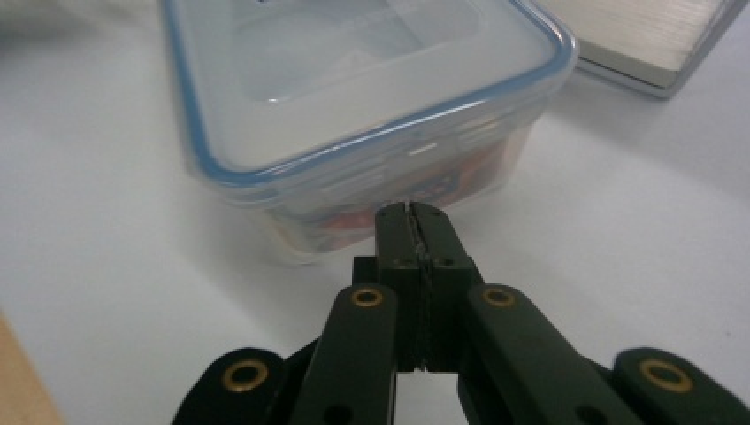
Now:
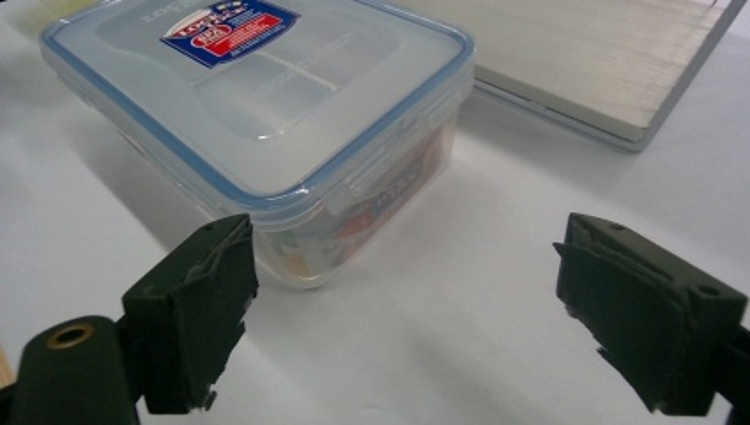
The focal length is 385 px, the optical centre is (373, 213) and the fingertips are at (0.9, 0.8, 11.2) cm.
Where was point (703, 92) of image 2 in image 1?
[741, 31]
